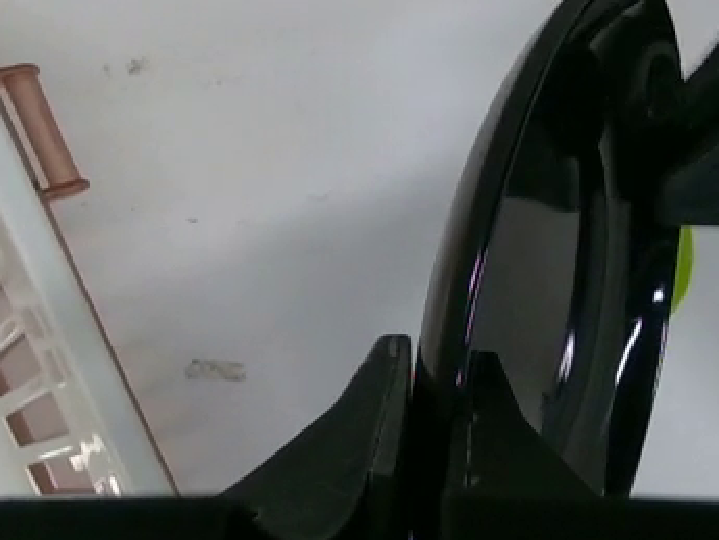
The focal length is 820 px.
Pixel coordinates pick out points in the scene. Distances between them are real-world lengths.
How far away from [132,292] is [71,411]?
0.166m

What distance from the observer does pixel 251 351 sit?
44.7 centimetres

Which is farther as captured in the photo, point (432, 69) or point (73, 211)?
point (432, 69)

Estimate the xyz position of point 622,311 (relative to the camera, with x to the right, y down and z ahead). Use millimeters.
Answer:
(68, 11, 206)

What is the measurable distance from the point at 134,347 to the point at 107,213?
0.069 m

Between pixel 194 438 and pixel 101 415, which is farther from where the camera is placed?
pixel 194 438

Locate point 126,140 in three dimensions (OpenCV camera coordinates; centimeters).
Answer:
(-12.0, -6.7, 44.6)

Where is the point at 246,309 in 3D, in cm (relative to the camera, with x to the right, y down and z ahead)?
(-5.9, 2.1, 45.2)

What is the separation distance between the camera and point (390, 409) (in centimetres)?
10.8

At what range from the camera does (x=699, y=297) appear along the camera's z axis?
59.8 centimetres

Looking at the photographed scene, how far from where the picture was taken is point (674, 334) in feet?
1.891

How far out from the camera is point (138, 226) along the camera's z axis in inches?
17.25

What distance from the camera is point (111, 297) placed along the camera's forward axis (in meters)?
0.425

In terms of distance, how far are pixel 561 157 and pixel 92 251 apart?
1.018ft

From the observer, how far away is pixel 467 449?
0.093 m

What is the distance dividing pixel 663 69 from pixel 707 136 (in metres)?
0.023

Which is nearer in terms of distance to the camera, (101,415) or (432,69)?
(101,415)

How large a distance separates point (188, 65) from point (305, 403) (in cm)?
19.7

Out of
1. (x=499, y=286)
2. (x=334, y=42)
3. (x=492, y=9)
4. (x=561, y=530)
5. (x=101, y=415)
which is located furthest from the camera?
(x=492, y=9)

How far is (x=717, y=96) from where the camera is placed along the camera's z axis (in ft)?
0.729

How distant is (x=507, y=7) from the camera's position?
579 millimetres

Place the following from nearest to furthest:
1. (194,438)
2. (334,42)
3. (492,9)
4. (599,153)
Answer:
(599,153) < (194,438) < (334,42) < (492,9)

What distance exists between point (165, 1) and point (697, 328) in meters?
0.425
